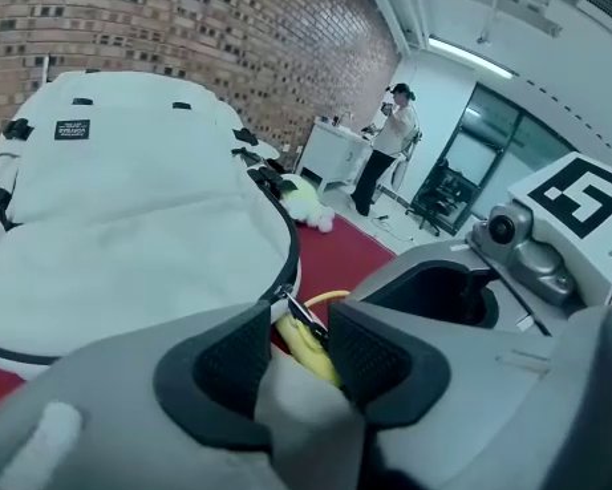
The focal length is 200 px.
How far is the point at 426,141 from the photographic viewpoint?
9.463 feet

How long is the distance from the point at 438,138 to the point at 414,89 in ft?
3.173

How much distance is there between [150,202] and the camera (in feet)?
0.488

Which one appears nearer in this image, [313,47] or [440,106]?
[313,47]

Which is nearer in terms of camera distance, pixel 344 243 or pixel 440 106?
pixel 344 243

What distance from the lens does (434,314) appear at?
139 mm

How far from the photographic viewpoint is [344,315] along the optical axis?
0.106 meters

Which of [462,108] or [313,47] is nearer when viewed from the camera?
[313,47]

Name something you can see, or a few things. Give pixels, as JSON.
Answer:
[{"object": "yellow tag", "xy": [311, 353]}]

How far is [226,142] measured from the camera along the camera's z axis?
239 millimetres

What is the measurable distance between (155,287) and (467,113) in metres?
4.314

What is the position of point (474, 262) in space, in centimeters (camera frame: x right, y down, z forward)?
(11.0, 1.6, 11.3)

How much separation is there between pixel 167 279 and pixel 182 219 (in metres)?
0.058

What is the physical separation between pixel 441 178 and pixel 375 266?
3666mm

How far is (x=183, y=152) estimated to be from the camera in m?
0.194

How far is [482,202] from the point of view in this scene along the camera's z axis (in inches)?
113.45

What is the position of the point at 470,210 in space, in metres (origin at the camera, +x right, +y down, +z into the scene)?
(2.918, -0.481, 2.983)

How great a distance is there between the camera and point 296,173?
2.411 meters
